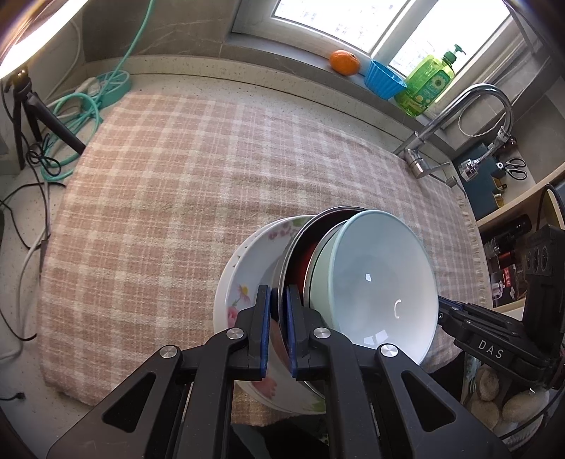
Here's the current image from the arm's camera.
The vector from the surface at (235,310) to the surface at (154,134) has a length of 9.8 inches.
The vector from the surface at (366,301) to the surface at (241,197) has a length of 6.8 inches.
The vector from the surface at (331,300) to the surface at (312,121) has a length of 13.7 inches.
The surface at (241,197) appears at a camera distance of 9.5 inches.
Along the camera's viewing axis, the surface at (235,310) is 5.8 inches out.
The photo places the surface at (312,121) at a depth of 13.7 inches.
